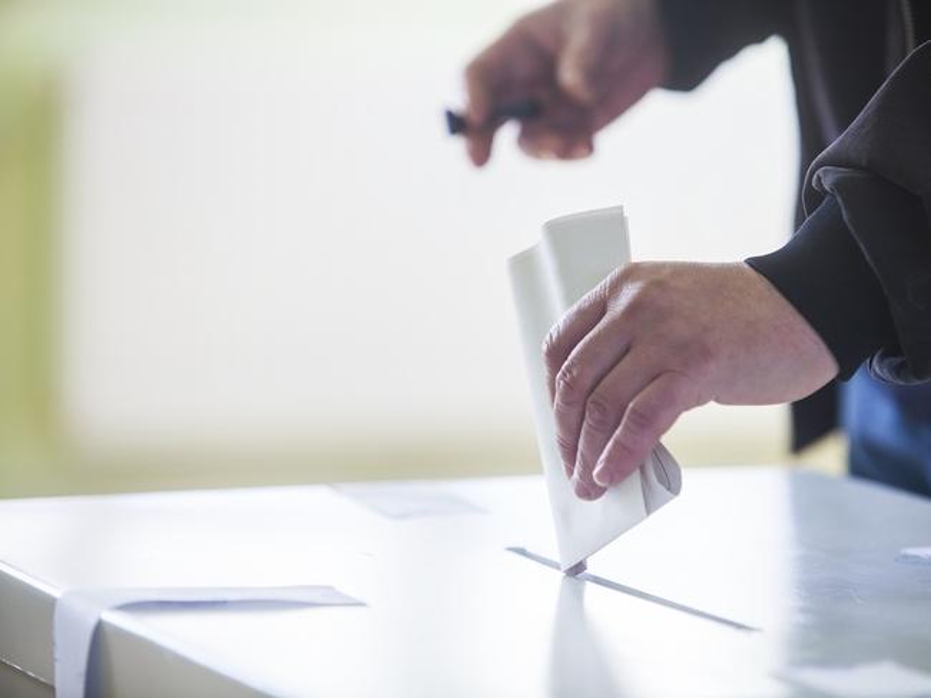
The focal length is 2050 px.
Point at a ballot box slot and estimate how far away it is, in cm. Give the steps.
Position in the image: (635, 592)
Edges: (506, 549), (761, 629)
Apparent size = √((761 − 506)² + (629 − 549)²) = 267 px
Actual size ≈ 12.7 cm
Depth = focal length × actual size / apparent size = 2050 × 12.7 / 267 = 97.5 cm
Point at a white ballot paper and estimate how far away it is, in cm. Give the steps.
Position in the image: (537, 313)
Edges: (557, 218), (600, 548)
Apparent size = √((600 − 557)² + (548 − 218)²) = 333 px
Actual size ≈ 16.3 cm
Depth = focal length × actual size / apparent size = 2050 × 16.3 / 333 = 100.3 cm
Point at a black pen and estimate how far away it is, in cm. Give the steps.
Position in the image: (494, 118)
Edges: (446, 125), (542, 106)
Apparent size = √((542 − 446)² + (125 − 106)²) = 98 px
Actual size ≈ 6.4 cm
Depth = focal length × actual size / apparent size = 2050 × 6.4 / 98 = 133.9 cm
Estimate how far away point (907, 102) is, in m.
0.978
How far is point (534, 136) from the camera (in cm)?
139.0
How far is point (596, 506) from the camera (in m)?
0.975
